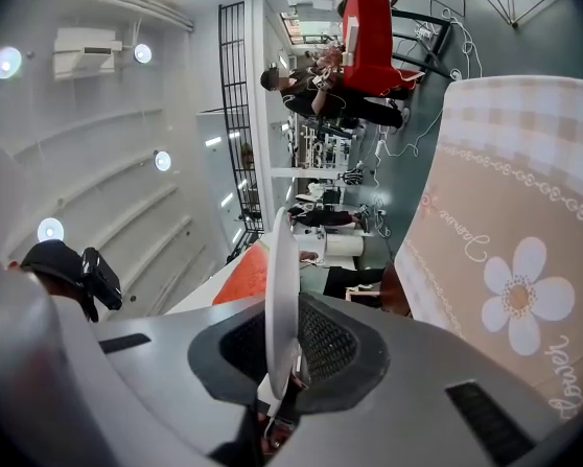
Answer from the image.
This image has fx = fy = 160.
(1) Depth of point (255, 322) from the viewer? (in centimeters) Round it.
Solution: 8 cm
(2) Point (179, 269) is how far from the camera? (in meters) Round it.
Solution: 5.28 m
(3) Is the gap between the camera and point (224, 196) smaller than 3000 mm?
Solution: no
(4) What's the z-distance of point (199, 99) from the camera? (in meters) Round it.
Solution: 3.40 m
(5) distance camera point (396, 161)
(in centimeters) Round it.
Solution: 156 cm
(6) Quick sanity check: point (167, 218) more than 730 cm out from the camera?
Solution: no
